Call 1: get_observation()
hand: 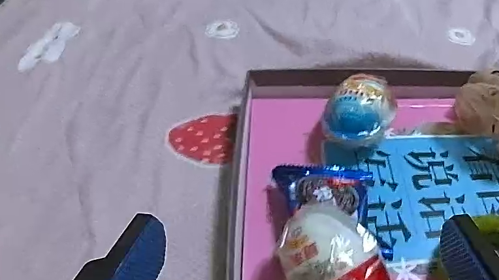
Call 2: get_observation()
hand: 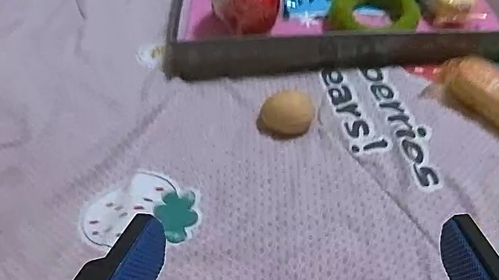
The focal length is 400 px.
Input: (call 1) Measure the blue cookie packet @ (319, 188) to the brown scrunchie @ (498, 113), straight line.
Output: approximately 15.2 cm
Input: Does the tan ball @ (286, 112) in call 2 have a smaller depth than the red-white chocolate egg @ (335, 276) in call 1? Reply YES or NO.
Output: NO
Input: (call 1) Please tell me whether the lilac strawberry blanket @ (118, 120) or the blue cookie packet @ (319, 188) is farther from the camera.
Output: the lilac strawberry blanket
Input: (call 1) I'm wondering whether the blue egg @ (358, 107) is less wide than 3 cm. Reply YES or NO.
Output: NO
